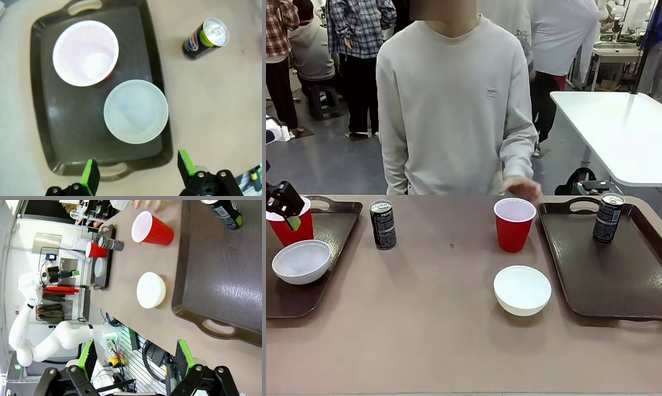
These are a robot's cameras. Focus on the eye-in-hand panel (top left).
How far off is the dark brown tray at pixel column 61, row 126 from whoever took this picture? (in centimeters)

29.9 cm

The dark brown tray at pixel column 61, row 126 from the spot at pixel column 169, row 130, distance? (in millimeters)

235 mm

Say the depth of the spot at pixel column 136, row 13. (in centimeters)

29.6 cm

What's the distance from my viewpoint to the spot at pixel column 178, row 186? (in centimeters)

34.5 cm

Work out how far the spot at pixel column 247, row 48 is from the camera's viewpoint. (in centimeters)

34.1 cm

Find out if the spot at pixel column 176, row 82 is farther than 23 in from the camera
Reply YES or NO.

NO

